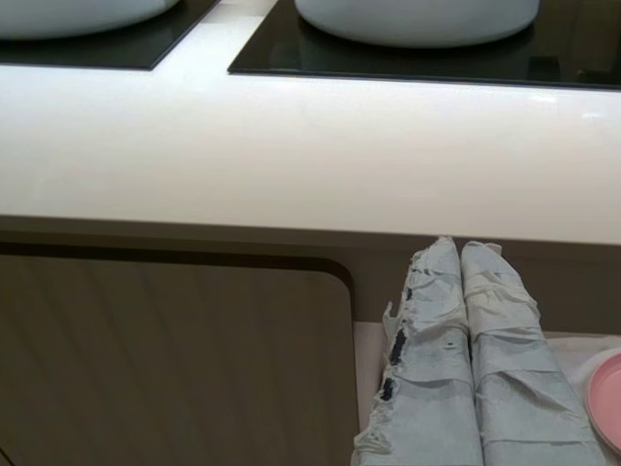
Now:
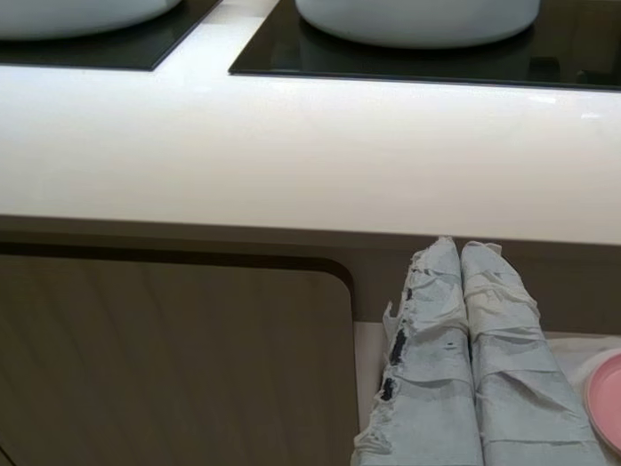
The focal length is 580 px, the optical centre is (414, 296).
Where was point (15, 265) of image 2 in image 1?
[14, 265]
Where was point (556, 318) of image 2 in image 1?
[556, 318]
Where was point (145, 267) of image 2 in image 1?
[144, 267]
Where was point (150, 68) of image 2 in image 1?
[149, 67]
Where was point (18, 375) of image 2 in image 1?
[17, 376]
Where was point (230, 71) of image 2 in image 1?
[230, 70]
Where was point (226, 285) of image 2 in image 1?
[225, 285]
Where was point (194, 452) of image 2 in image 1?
[194, 452]
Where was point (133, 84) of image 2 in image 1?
[131, 83]
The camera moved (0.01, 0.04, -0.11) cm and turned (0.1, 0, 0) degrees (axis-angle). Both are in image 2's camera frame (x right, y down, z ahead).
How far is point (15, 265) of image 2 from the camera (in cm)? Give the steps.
Same point in image 1: (14, 265)
Lens distortion: small
Without the rotation = (14, 265) rotated by (-0.1, 0, 0) degrees = (14, 266)
Parallax in x = 14 − 15 = -1 px, too small to triangulate
Estimated depth ≈ 45.4 cm
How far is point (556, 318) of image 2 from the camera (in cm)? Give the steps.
Same point in image 1: (556, 318)
Lens distortion: small
Without the rotation = (556, 318) rotated by (-0.1, 0, 0) degrees = (556, 319)
Parallax in y = 319 − 318 = 1 px, too small to triangulate
Estimated depth ≈ 46.7 cm
